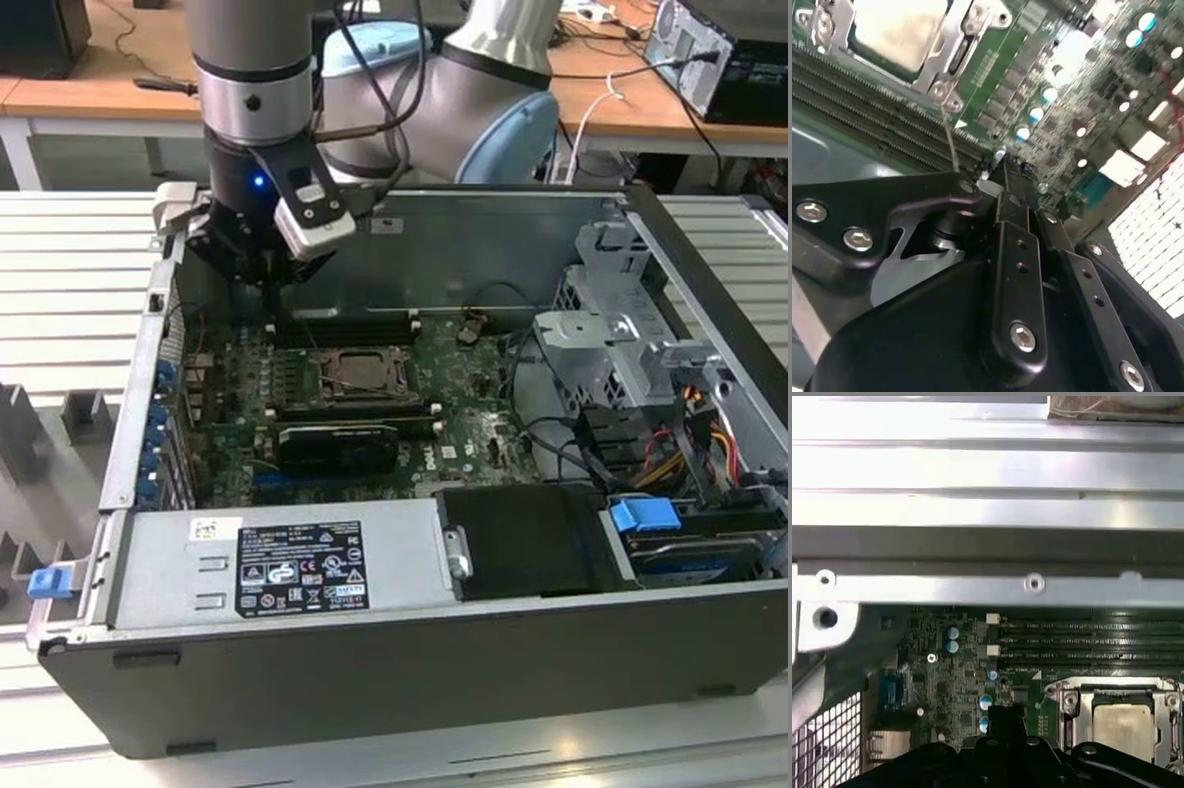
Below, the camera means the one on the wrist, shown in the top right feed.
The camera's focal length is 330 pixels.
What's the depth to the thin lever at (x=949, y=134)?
21 centimeters
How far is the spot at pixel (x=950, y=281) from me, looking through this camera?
8 centimeters
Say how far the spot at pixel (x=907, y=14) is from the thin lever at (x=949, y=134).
7 centimeters
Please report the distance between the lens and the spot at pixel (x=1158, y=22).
17 centimeters
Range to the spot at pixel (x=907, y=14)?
17 centimeters
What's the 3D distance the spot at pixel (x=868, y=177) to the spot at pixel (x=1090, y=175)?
15 centimeters
